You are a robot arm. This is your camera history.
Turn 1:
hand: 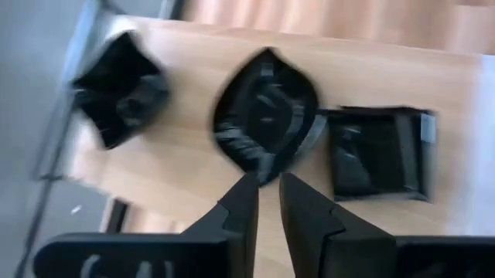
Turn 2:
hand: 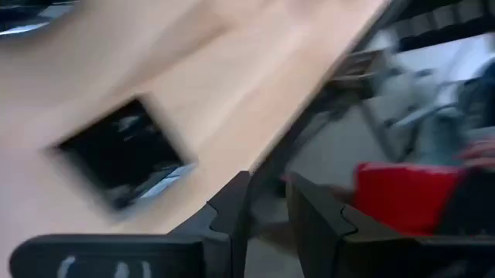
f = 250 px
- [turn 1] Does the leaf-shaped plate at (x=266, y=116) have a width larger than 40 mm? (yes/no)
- yes
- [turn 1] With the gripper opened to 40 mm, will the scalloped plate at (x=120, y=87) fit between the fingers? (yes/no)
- no
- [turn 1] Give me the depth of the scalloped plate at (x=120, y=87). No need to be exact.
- The scalloped plate at (x=120, y=87) lies at roughly 252 mm from the camera.
